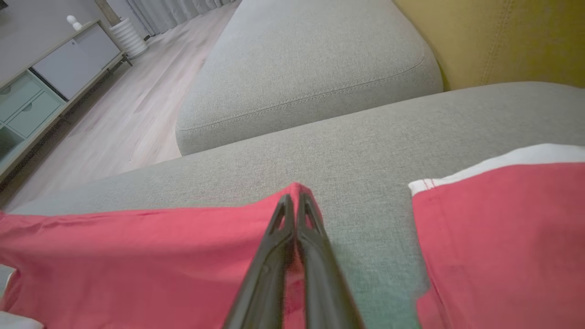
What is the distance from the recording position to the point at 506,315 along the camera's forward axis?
0.09 metres

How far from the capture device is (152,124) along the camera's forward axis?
1322 mm

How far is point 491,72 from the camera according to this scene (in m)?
0.32

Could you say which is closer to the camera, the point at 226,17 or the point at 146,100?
the point at 146,100

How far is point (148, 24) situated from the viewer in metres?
2.99

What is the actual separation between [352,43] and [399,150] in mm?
299

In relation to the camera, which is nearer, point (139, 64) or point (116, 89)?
point (116, 89)

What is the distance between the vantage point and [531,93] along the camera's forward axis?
230 millimetres

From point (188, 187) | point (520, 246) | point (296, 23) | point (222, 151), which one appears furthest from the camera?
point (296, 23)

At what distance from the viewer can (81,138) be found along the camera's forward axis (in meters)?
1.61

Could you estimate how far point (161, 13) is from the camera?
9.525 feet

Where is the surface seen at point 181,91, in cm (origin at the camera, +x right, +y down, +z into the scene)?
(-74.7, -60.8, 149.1)

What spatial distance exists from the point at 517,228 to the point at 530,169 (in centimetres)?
4.3

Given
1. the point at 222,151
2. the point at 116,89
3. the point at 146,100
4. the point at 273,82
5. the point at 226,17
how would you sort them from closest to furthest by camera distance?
the point at 222,151
the point at 273,82
the point at 146,100
the point at 116,89
the point at 226,17

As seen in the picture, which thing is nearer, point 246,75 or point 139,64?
point 246,75

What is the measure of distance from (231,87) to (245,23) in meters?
0.35

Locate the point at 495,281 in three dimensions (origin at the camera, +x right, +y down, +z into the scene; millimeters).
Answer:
(94, 46, 100)

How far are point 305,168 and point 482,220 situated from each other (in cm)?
15.0

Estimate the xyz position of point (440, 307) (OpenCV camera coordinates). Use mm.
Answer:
(79, 67, 117)

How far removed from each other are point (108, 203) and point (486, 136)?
1.504ft

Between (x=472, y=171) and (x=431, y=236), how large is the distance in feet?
0.19

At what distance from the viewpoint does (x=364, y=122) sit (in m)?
0.27

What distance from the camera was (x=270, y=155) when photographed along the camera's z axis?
271 mm
